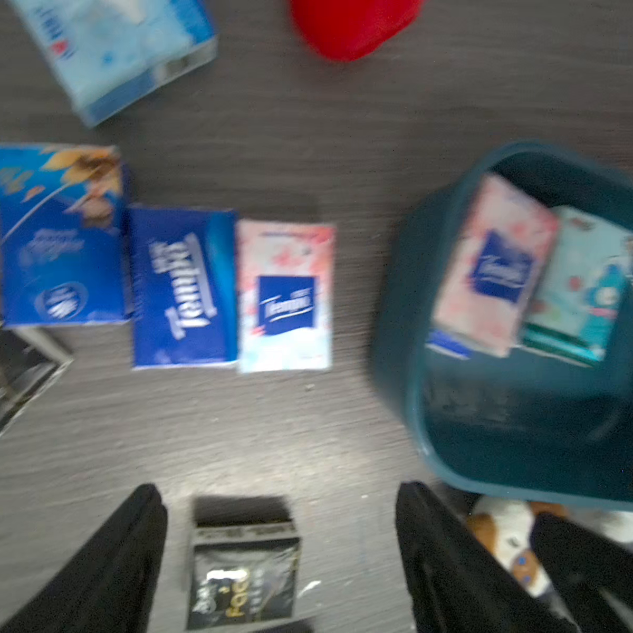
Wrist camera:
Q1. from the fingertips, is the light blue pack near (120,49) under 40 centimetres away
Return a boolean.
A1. true

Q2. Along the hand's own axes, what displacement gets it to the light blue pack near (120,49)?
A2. 7 centimetres to the left, 11 centimetres up and 13 centimetres forward

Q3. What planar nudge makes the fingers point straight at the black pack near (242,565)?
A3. 2 centimetres to the left and 12 centimetres down

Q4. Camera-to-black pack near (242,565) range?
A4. 20 centimetres

